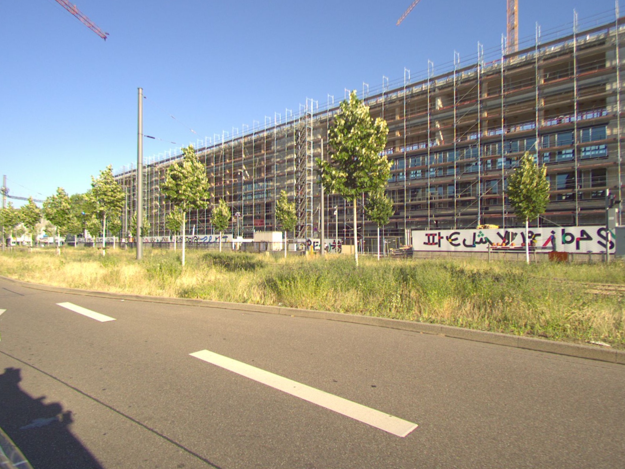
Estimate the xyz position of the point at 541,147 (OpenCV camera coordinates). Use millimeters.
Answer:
(22739, -8432, 39801)

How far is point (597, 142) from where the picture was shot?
35297 mm

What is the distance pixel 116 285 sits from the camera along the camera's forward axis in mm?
10706

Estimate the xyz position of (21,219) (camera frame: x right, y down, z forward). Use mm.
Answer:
(-34716, -1773, 45826)

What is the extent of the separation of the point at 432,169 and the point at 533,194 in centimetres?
2643

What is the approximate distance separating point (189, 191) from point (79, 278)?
5782 mm

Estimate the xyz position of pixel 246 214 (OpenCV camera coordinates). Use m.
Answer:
(-12.02, -3.49, 71.28)

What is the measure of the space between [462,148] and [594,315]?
42.7 metres

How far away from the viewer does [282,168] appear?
6544 centimetres

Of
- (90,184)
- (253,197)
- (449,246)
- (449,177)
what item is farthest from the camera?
(253,197)

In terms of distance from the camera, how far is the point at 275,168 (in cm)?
6681

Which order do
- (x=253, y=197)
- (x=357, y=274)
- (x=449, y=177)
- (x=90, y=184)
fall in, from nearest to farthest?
(x=357, y=274) → (x=90, y=184) → (x=449, y=177) → (x=253, y=197)

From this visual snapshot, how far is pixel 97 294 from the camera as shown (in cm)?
972

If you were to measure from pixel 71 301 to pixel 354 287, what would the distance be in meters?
6.73

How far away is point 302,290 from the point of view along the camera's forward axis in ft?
26.8

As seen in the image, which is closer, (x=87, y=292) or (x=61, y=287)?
(x=87, y=292)

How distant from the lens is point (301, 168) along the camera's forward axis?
64738mm

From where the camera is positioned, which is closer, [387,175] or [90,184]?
[387,175]

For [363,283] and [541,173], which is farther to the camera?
[541,173]

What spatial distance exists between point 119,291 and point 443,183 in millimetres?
40575

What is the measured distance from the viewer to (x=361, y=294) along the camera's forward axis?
8.49 m

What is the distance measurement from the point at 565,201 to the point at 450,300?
125 ft

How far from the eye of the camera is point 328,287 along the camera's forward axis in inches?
338
